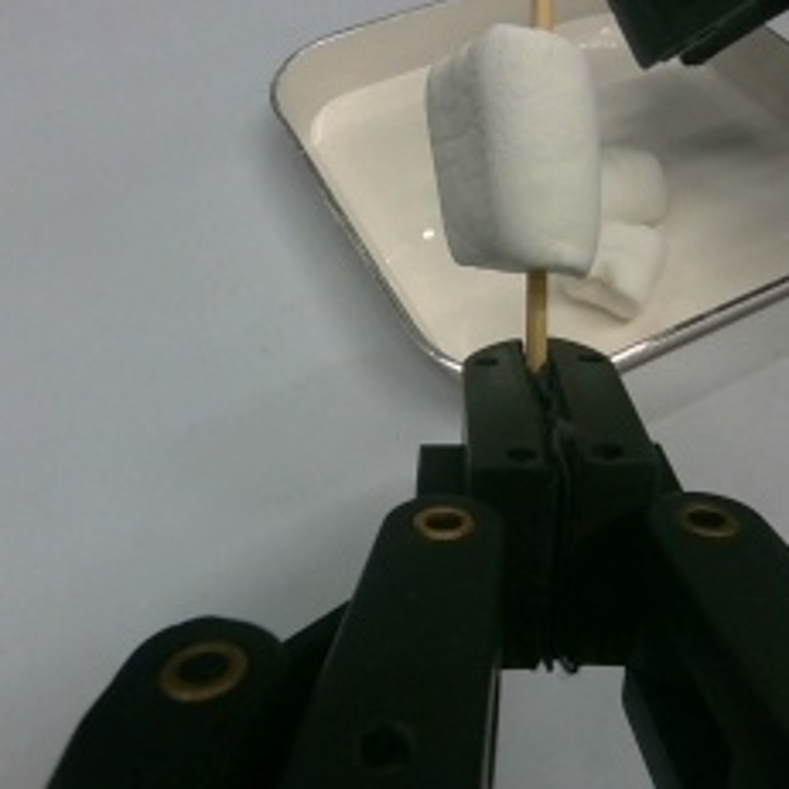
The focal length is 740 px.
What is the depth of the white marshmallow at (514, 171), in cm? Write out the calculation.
Actual size: about 3.0 cm
Endpoints: (514, 29), (514, 271)
Apparent size = 271 - 29 = 242 px
Depth = focal length * actual size / apparent size = 740 * 3.0 / 242 = 9.2 cm
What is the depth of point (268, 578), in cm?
15.7
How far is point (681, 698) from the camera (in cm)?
6.6
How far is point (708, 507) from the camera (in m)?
0.07
